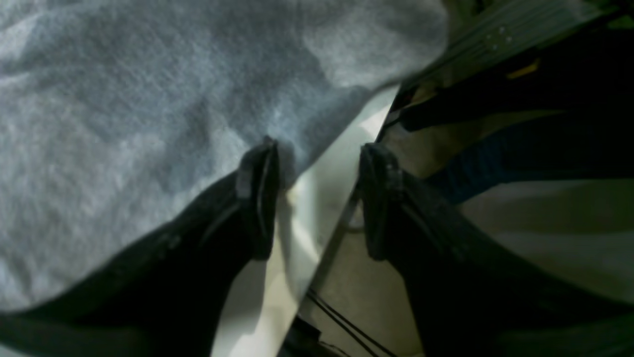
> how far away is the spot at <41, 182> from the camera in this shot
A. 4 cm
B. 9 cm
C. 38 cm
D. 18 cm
B
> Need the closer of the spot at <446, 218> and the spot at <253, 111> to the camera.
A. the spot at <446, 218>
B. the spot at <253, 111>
A
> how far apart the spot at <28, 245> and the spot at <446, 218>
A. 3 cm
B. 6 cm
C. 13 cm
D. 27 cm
C
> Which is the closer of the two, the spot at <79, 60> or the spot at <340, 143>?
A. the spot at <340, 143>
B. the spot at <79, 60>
B
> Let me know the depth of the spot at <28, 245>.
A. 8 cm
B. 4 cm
A
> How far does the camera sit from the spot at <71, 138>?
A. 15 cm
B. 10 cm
B
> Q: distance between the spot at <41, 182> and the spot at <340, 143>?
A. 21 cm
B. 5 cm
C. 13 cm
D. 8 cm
C
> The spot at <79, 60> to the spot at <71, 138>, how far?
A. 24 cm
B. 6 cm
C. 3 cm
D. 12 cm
C
